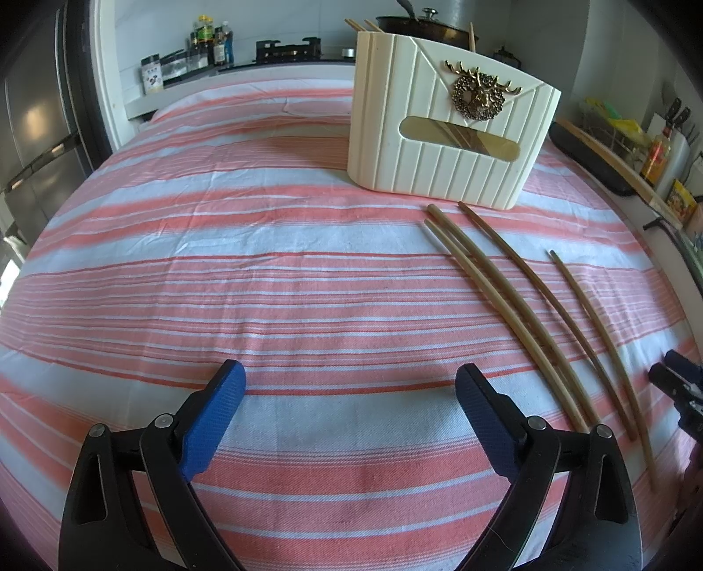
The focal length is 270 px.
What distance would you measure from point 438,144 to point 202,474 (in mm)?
238

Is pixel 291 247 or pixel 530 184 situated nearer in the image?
pixel 291 247

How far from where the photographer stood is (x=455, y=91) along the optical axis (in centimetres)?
13.1

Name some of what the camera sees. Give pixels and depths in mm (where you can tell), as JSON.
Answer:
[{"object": "striped cloth", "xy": [273, 281], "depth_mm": 144}, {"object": "steel fridge", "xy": [32, 128]}, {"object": "cream ribbed holder", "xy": [444, 145], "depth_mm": 168}]

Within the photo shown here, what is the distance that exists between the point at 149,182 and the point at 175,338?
20.2cm

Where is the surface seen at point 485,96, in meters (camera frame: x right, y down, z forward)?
(0.091, -0.130, 0.129)

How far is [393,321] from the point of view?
134mm

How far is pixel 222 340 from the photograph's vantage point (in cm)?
12.1

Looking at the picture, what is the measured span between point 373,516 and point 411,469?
26 mm

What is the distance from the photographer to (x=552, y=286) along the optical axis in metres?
0.16

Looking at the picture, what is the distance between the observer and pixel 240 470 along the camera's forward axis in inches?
3.39

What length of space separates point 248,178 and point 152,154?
0.20 m

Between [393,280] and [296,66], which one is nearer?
[393,280]

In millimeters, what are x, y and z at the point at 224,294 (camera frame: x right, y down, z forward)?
(-68, 2, 137)

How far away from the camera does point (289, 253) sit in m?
0.16

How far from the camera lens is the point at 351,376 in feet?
0.38

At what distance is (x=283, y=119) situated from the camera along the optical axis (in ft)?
1.01

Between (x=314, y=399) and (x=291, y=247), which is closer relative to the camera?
(x=314, y=399)
